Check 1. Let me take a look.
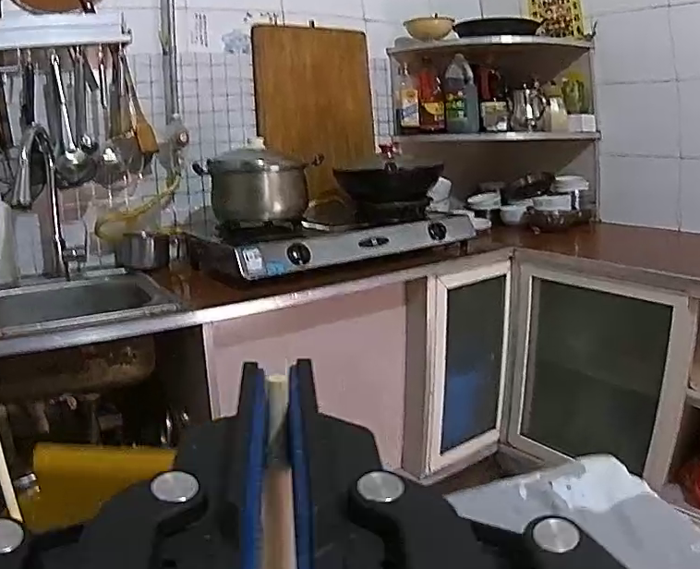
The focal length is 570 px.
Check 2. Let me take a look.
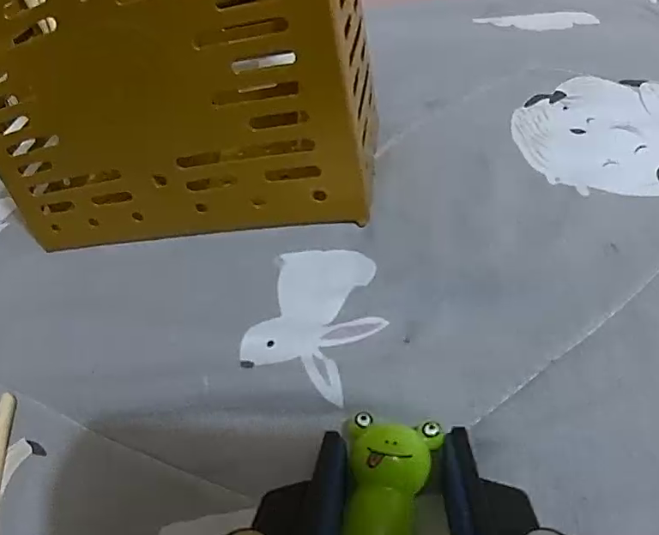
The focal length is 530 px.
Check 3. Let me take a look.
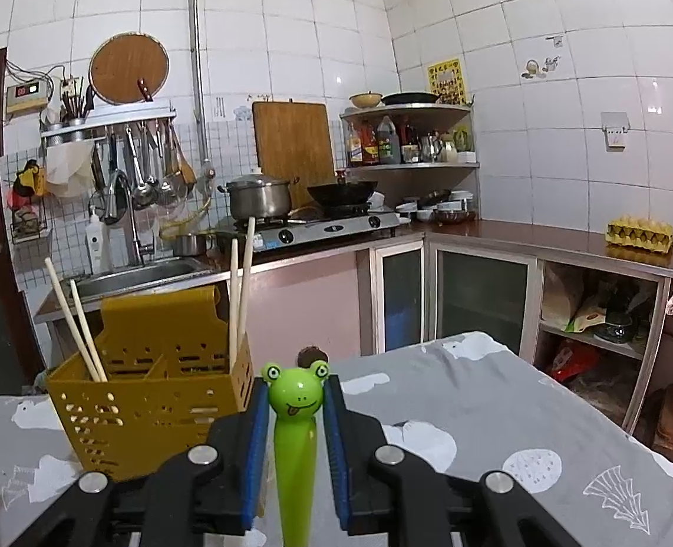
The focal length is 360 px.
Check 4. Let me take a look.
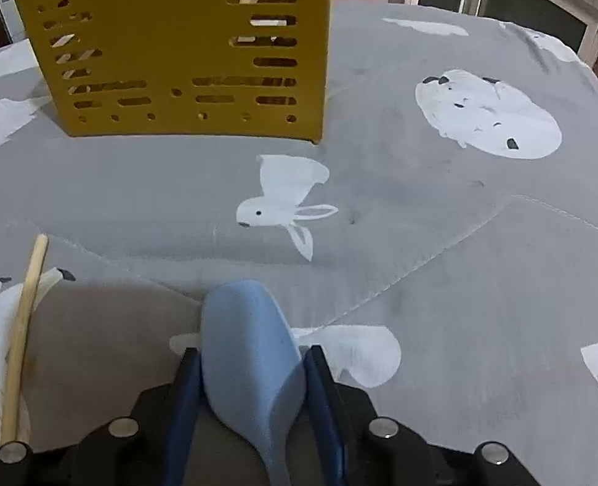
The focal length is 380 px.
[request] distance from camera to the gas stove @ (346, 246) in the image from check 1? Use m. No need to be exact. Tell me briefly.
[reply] Maybe 1.3m.
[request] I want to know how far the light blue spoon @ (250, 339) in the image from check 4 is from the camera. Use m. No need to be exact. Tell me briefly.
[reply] 0.1m.
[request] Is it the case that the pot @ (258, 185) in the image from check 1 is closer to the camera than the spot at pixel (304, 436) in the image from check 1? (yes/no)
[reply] No.
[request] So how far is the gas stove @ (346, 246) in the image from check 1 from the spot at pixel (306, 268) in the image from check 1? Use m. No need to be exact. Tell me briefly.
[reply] About 0.1m, straight-line.
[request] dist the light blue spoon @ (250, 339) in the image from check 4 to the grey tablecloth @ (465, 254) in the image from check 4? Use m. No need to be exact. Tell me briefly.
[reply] About 0.1m apart.
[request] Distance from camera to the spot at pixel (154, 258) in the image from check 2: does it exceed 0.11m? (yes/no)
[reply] Yes.
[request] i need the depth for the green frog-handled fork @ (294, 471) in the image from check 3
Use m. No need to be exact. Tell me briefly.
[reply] Looks like 0.1m.
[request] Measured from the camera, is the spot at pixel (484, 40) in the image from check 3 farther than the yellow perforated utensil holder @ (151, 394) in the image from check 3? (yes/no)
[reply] Yes.
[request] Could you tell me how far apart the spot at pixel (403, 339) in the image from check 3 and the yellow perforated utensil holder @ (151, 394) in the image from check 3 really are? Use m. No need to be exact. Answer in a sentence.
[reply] I get 1.5m.
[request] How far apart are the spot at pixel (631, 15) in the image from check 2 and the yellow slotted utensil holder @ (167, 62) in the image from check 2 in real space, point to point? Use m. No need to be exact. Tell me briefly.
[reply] Roughly 0.3m in a straight line.
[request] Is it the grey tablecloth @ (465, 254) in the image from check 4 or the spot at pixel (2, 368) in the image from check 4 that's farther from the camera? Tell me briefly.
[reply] The grey tablecloth @ (465, 254) in the image from check 4.
